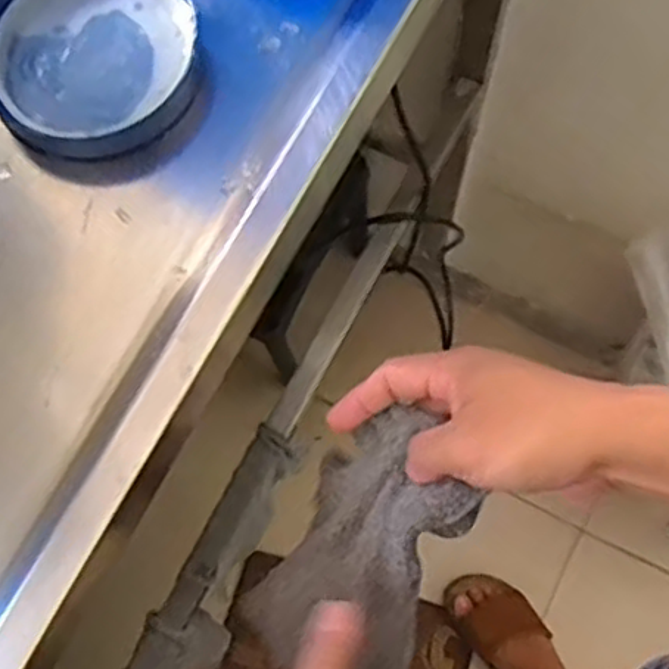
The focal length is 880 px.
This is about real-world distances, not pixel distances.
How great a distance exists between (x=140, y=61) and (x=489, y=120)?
596 millimetres

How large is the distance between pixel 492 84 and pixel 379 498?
0.631 metres

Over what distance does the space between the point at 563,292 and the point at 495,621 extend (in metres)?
0.477

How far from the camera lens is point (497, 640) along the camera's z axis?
117.1 centimetres

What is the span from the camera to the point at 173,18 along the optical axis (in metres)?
0.508

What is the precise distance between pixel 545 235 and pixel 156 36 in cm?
78.4

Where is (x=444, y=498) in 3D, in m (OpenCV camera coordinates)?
(0.055, 0.083, 0.443)

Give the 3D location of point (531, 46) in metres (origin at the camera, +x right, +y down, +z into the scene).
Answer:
(0.193, -0.281, 0.893)

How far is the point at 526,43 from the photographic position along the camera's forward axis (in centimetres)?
89.2

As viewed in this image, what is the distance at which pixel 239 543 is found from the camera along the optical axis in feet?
2.735

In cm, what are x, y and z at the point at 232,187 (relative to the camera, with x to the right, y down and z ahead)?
(-5.5, -7.8, 48.0)

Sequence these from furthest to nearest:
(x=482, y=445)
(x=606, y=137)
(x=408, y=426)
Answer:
(x=606, y=137)
(x=408, y=426)
(x=482, y=445)

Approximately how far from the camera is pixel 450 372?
0.419m

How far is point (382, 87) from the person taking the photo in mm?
494

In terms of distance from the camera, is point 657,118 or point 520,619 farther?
point 520,619

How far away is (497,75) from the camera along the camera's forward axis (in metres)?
0.946

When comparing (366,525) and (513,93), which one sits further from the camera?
(513,93)

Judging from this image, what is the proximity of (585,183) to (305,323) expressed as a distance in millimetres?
550

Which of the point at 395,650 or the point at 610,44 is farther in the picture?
the point at 610,44

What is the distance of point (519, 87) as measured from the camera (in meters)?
0.950

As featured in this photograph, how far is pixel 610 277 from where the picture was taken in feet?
3.979

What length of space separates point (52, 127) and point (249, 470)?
1.434 feet

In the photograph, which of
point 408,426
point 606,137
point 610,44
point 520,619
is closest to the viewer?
point 408,426
